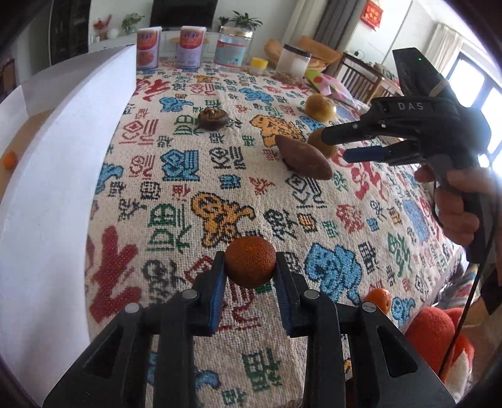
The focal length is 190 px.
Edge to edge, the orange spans 29 millimetres.
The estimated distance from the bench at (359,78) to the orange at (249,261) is 2428 millimetres.
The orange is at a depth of 103 millimetres.
